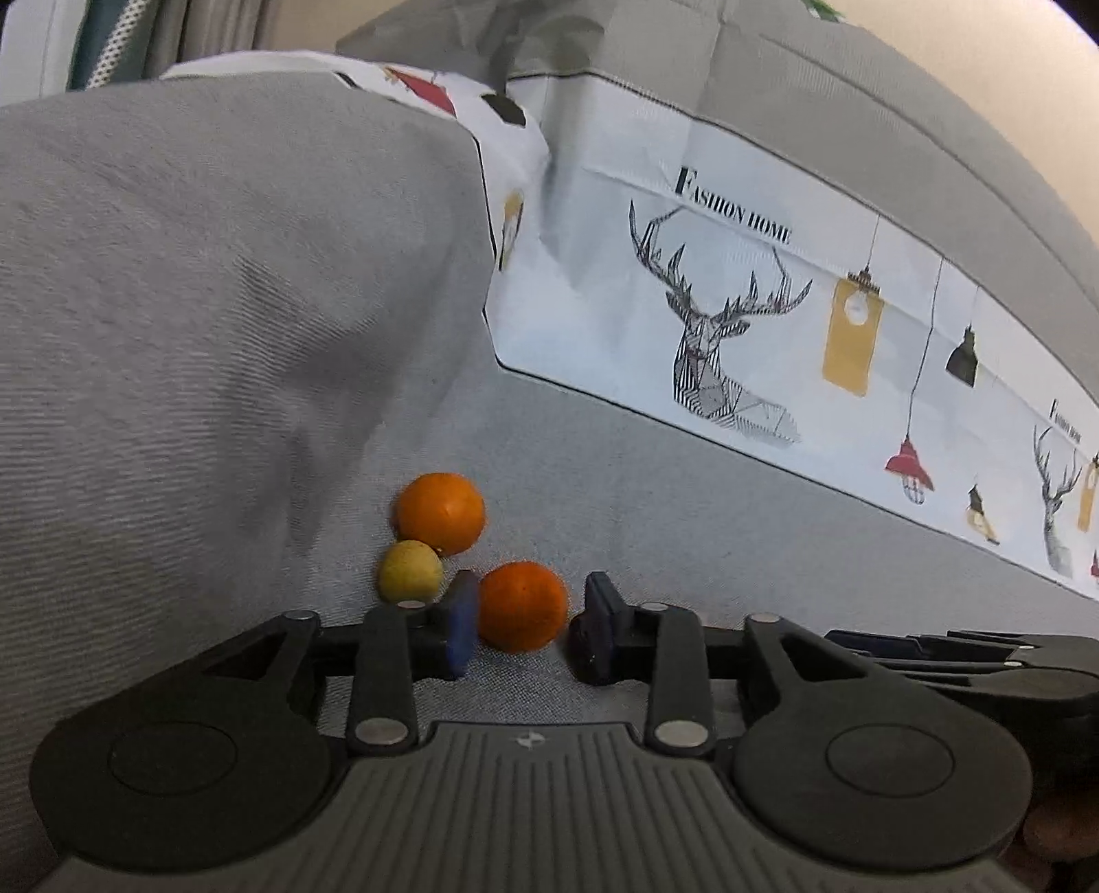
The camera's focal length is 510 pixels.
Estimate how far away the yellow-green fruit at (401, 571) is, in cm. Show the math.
True size ≈ 2.8 cm
Endpoints: (376, 572), (445, 570)
Apparent size = √((445 - 376)² + (572 - 570)²) = 69 px
Depth = focal length · true size / apparent size = 510 · 2.8 / 69 = 20.7 cm
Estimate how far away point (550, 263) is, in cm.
42.8
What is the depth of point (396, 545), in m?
0.202
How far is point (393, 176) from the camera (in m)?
0.169
